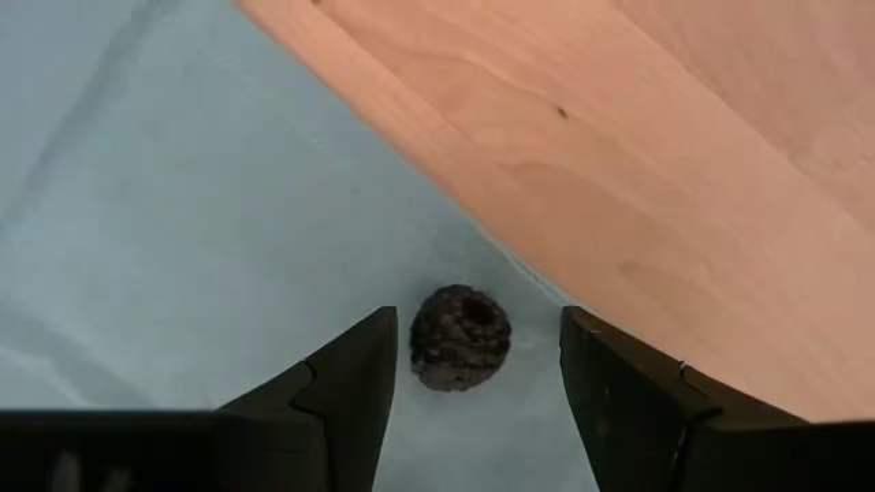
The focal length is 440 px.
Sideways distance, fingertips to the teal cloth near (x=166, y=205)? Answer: 8.4 centimeters to the left
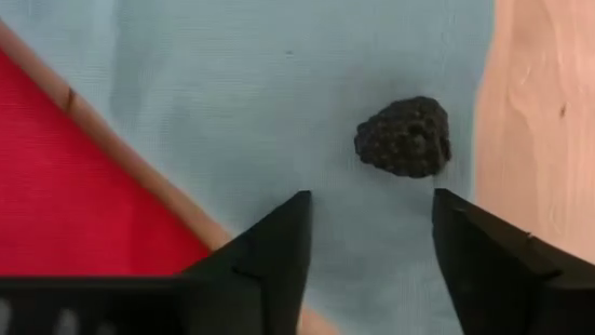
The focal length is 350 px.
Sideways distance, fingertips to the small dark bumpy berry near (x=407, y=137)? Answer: 1.0 centimeters to the right
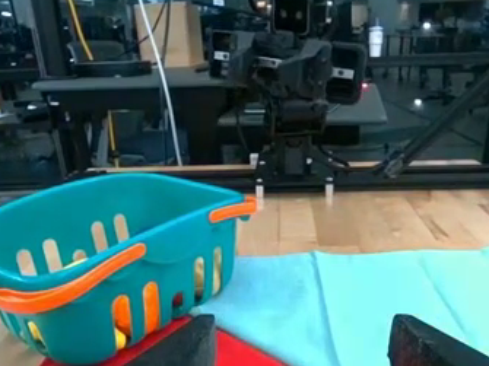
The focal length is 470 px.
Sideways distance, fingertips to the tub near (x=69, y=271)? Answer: 13.5 centimeters to the left
